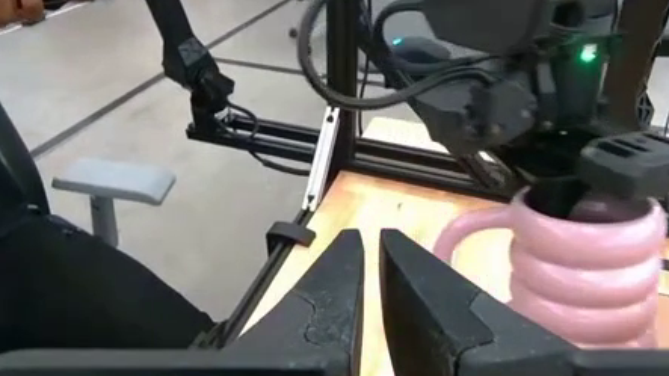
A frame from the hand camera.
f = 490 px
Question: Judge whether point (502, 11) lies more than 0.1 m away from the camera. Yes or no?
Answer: Yes

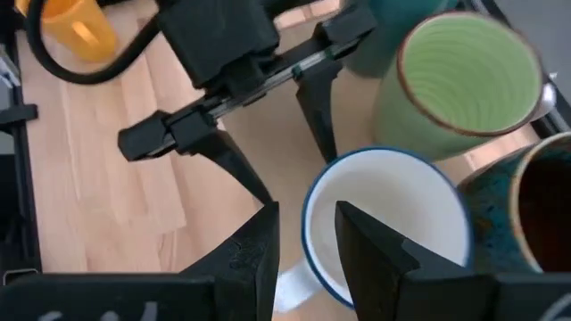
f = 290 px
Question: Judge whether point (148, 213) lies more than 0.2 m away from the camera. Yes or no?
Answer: Yes

